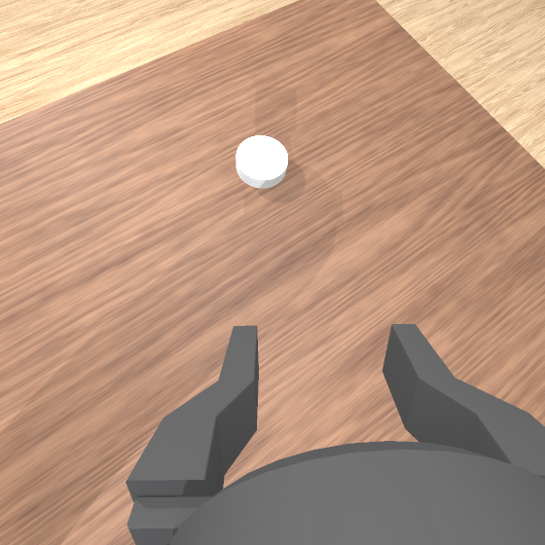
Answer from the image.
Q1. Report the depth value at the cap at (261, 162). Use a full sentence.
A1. The cap at (261, 162) lies at roughly 0.379 m from the camera.

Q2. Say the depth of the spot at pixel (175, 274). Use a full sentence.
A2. In this image, the depth of the spot at pixel (175, 274) is roughly 0.348 m.

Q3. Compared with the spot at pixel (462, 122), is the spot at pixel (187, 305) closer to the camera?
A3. yes

